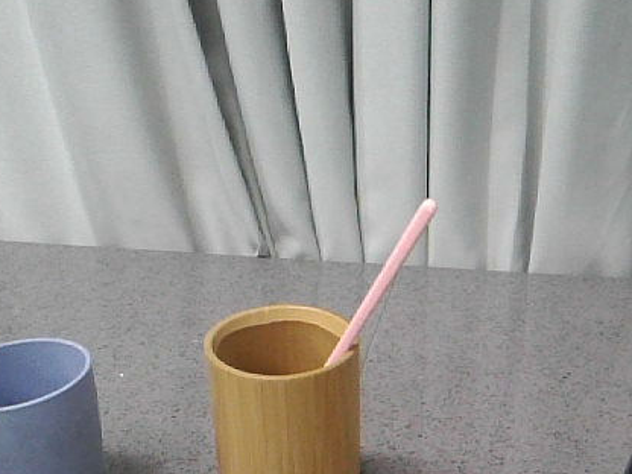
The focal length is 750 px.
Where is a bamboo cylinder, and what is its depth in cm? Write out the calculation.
Pixel: (284, 409)
Endpoints: (217, 447), (359, 429)
Size in the image = √((359 − 217)² + (447 − 429)²) = 143 px
Physical size ≈ 7.6 cm
Depth = focal length × physical size / size in the image = 750 × 7.6 / 143 = 39.9 cm
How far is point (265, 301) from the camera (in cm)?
73.9
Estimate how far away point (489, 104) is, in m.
0.74
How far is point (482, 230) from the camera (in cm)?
80.3
